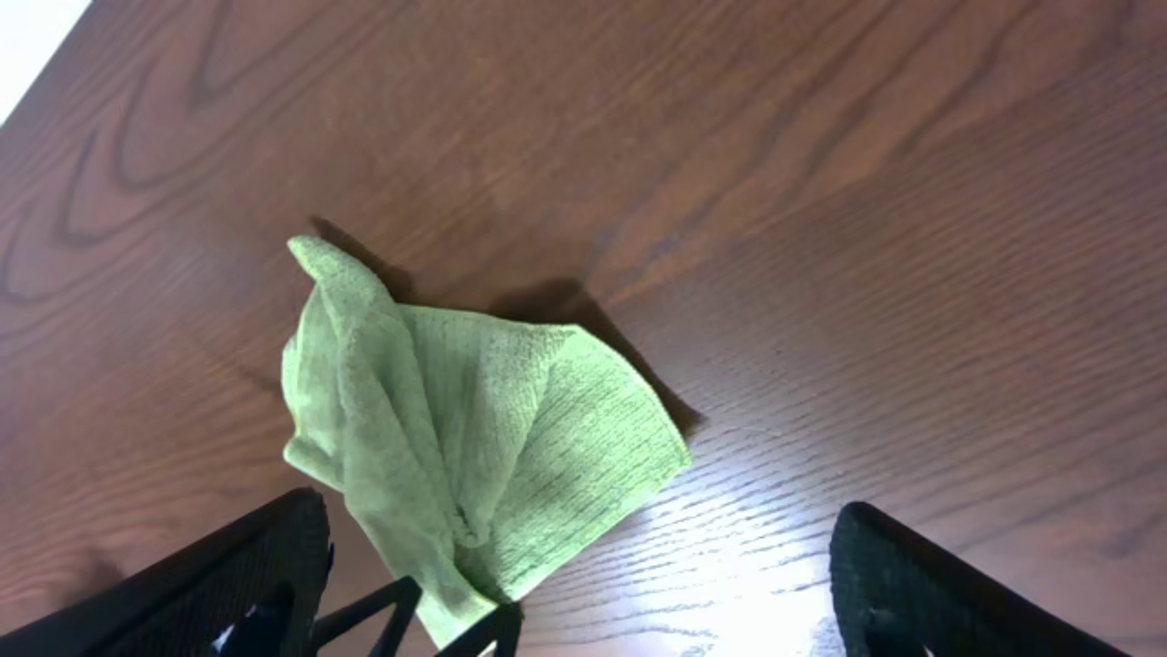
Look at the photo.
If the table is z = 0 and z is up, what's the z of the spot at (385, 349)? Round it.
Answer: ~2 centimeters.
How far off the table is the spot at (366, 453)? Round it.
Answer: ~4 centimeters.
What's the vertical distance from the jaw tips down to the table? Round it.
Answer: ~20 centimeters.
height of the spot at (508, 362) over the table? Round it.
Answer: ~3 centimeters.
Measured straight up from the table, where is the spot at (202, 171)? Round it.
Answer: ~0 centimeters.
